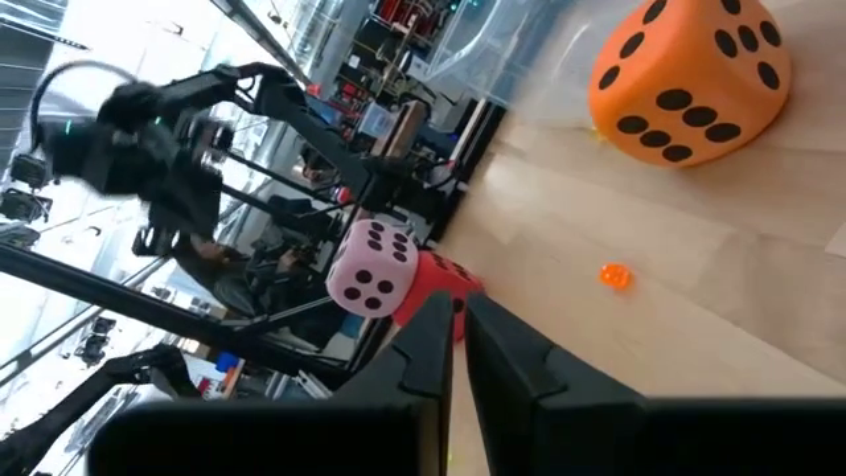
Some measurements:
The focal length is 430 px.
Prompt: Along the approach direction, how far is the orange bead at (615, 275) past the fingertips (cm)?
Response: 16.7 cm

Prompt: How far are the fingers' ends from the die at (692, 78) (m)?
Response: 0.198 m

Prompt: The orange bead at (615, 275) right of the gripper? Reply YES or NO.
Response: YES

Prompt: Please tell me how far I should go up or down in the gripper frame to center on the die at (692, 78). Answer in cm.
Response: 5.5 cm up

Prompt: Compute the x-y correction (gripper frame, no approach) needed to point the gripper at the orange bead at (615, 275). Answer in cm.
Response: 12.1 cm right, 7.2 cm down

